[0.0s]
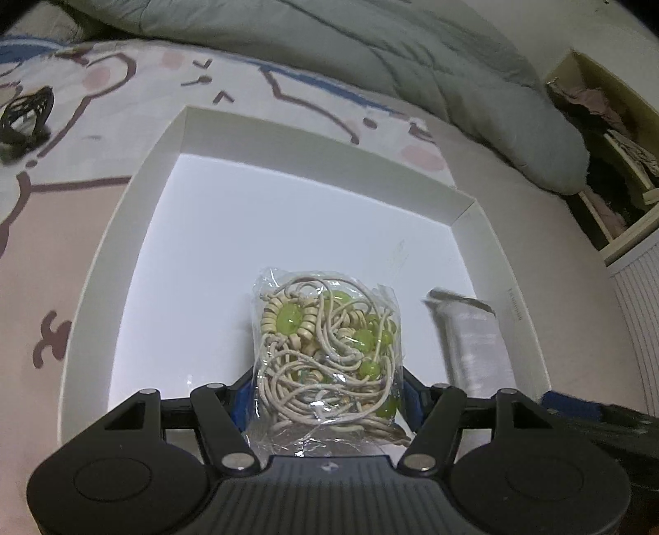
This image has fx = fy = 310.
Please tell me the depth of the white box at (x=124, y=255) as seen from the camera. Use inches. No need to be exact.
6 inches
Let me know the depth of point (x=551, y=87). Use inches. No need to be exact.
34 inches
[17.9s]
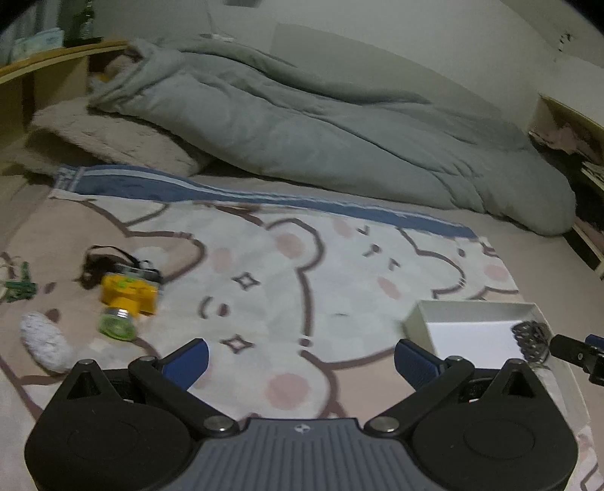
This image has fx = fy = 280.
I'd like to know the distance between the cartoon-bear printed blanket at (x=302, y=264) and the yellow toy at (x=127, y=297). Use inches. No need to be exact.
10 inches
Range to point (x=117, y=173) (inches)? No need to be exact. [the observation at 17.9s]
17 inches
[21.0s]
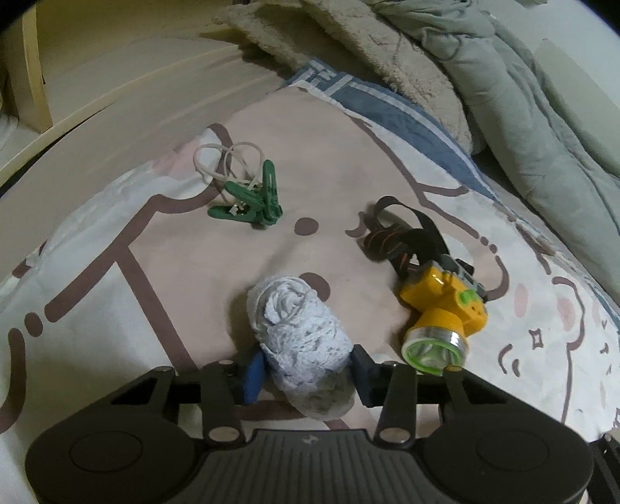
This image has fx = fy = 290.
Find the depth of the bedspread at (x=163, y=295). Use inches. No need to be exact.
6 inches
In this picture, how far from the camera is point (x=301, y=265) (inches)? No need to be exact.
8 inches
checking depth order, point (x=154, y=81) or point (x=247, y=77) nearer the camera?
Point (x=154, y=81)
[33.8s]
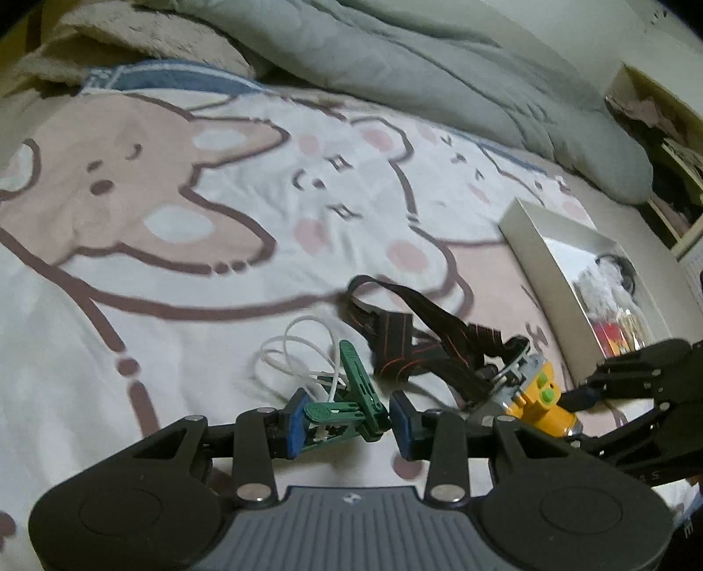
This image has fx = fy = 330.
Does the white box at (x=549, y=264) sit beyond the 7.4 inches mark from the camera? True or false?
True
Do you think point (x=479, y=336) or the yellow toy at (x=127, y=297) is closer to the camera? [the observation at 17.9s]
The yellow toy at (x=127, y=297)
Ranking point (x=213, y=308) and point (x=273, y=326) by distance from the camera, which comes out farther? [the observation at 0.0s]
Point (x=213, y=308)
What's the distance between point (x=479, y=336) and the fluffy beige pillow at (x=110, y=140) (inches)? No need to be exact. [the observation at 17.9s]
30 inches
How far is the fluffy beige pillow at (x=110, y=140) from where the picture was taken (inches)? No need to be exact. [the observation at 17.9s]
16 inches
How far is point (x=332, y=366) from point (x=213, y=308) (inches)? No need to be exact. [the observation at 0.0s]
4 inches
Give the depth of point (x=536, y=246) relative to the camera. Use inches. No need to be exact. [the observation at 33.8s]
13 inches
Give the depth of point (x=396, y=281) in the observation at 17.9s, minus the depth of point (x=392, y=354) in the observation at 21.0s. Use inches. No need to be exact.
10 inches
